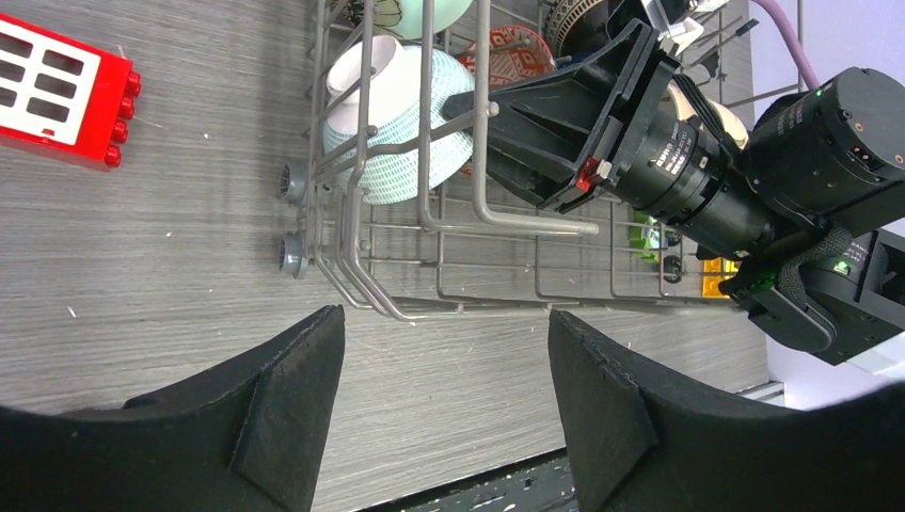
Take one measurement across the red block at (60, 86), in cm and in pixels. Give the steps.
Real span ≈ 6.6 cm
Opposite edges: (42, 155), (73, 41)
Span in the image = √((73 − 42)² + (155 − 41)²) = 118 px
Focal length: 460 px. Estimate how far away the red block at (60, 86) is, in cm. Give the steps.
Distance from the camera = focal length × real span ÷ span in the image = 460 × 6.6 ÷ 118 = 25.7 cm
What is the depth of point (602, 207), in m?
0.539
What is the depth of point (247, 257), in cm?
33.0
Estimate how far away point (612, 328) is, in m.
0.541
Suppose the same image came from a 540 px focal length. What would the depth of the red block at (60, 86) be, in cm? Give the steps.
Distance from the camera = focal length × real span ÷ span in the image = 540 × 6.6 ÷ 118 = 30.2 cm
